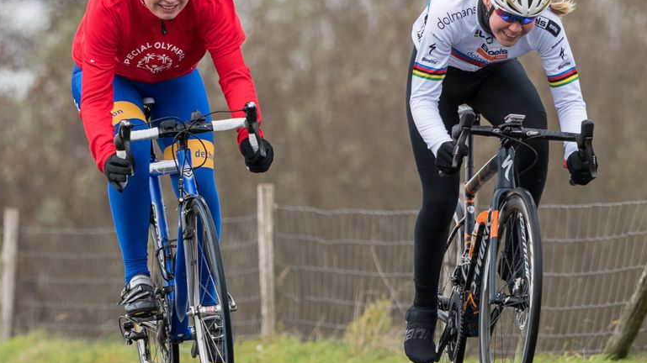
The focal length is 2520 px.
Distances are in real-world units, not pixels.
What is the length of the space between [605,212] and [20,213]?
16.1m

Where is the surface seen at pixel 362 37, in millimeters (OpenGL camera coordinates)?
(704, 2625, -45830)

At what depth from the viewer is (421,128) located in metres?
11.8

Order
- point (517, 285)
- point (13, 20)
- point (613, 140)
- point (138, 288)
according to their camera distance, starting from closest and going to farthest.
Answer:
point (517, 285)
point (138, 288)
point (613, 140)
point (13, 20)

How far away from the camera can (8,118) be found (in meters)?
48.7

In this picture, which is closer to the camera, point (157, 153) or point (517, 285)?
point (517, 285)

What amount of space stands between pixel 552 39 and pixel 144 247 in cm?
271

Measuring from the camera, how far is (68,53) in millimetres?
45506

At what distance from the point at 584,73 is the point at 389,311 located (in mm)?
20320

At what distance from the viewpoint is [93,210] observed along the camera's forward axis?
45.7 meters

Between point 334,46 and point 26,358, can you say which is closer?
point 26,358

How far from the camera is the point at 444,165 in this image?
1123 cm

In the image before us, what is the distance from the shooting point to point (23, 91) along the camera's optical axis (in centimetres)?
4776

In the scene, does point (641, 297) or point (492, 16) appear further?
point (641, 297)

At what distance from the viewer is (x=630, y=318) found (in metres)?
17.0

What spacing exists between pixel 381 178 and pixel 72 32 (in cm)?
654

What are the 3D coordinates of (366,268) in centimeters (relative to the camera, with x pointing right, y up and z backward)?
(40, -80, -2322)

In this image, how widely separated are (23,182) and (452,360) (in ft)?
117

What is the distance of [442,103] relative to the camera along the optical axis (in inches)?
502

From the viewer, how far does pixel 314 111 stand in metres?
45.2

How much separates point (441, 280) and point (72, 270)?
18.2 meters

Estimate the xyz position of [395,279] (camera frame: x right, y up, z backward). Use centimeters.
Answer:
(62, -86, -2200)

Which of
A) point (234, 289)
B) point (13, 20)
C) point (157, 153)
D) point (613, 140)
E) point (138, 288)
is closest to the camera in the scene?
point (138, 288)
